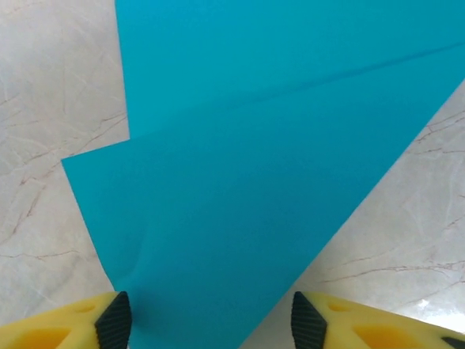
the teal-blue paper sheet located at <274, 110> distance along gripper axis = 4 centimeters.
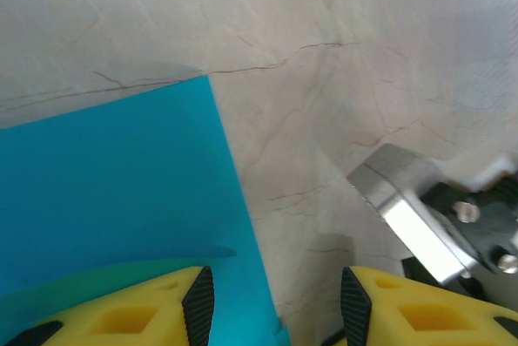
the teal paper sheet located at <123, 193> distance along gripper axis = 1 centimeter.
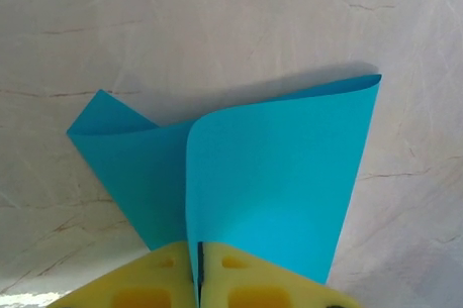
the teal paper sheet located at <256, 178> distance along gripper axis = 2 centimeters.
